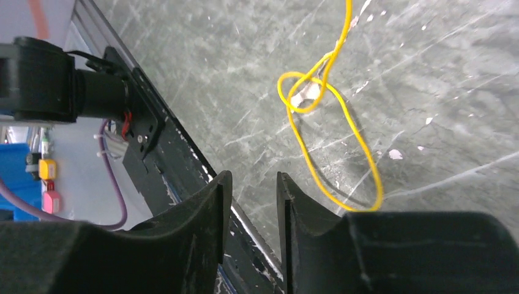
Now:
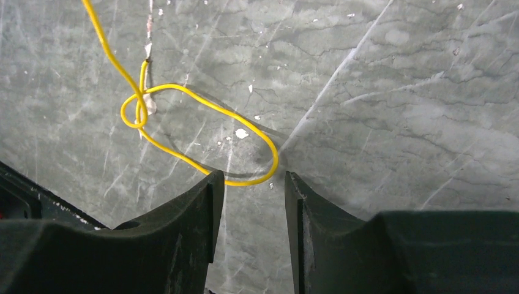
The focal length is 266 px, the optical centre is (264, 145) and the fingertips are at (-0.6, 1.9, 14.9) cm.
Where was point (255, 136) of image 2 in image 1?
[408, 163]
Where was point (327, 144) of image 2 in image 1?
[485, 204]
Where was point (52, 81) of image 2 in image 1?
[229, 34]
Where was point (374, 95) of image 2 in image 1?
out of view
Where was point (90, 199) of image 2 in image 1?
[210, 141]
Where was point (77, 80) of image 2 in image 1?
[253, 42]
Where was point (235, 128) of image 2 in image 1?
[392, 147]
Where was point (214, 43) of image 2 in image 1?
[412, 66]
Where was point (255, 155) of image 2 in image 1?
[399, 179]
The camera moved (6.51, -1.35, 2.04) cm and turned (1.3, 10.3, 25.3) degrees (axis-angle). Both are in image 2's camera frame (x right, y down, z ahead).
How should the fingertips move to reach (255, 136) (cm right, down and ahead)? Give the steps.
Match in image 1: (408, 163)
Lens distortion: small
Without the rotation = (408, 163) rotated by (-1.3, -10.3, -25.3) degrees = (348, 119)
Shift in x = 348 − 255 = 93 px
Pixels from centre = 348 − 264 = 84 px
Depth = (focal length × move right − pixels from centre × move ahead) / shift = (266 × 6.51 − 84 × 2.04) / 93 = (1731.66 − 171.36) / 93 = 1560.3 / 93 = 16.8 cm
Right of the camera = (x − centre x) × depth / focal length = (255 − 264) × 16.8 / 266 = -0.6 cm
Down from the camera = (y − centre y) × depth / focal length = (136 − 145) × 16.8 / 266 = -0.6 cm
Offset = (right, down, depth) − fingertips = (-0.6, -0.6, 16.8) − (-0.6, 1.9, 14.9) = (0.0, -2.5, 1.9) cm
Between the fingers? no
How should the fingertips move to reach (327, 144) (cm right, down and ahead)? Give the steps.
Match in image 1: (485, 204)
Lens distortion: small
Without the rotation = (485, 204) rotated by (-1.3, -10.3, -25.3) degrees = (420, 124)
Shift in x = 420 − 327 = 93 px
Pixels from centre = 420 − 264 = 156 px
Depth = (focal length × move right − pixels from centre × move ahead) / shift = (266 × 6.51 − 156 × 2.04) / 93 = (1731.66 − 318.24) / 93 = 1413.42 / 93 = 15.2 cm
Right of the camera = (x − centre x) × depth / focal length = (327 − 264) × 15.2 / 266 = 3.6 cm
Down from the camera = (y − centre y) × depth / focal length = (144 − 145) × 15.2 / 266 = -0.1 cm
Offset = (right, down, depth) − fingertips = (3.6, -0.1, 15.2) − (-0.6, 1.9, 14.9) = (4.2, -2.0, 0.3) cm
Between the fingers? no
